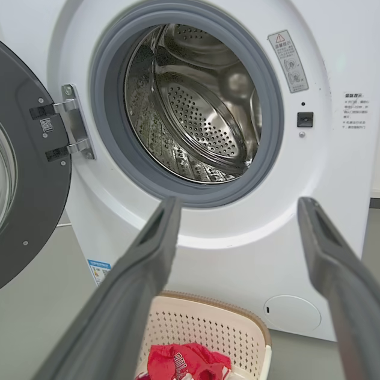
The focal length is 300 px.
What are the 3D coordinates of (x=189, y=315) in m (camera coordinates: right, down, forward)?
(-0.001, 0.256, 0.613)

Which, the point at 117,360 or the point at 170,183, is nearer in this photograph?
the point at 117,360

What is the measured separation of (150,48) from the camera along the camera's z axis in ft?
2.711

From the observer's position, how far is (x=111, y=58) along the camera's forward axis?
1.661ft

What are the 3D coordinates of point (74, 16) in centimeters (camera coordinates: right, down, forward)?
(-18.2, -27.6, 50.0)

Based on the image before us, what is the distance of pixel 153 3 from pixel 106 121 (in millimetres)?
220

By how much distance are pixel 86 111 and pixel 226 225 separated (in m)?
0.333

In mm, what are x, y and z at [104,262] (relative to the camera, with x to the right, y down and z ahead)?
(-200, 173, 740)

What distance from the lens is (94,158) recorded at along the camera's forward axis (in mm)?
620

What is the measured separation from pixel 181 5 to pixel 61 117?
0.939ft

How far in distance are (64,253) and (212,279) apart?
0.661m

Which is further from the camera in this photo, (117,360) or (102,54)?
(102,54)

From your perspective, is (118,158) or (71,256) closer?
(118,158)

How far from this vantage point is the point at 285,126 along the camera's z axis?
430 millimetres

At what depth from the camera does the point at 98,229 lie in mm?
691

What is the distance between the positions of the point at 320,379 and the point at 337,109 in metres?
0.509

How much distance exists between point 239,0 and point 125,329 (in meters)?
0.422

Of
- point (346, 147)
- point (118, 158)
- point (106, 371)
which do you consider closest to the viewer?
point (106, 371)

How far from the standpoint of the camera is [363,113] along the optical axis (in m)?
0.358

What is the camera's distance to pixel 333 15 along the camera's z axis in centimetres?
32.7

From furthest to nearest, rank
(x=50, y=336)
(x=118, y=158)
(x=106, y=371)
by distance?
(x=50, y=336)
(x=118, y=158)
(x=106, y=371)

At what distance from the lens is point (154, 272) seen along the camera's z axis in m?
0.092

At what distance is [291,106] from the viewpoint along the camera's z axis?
16.26 inches
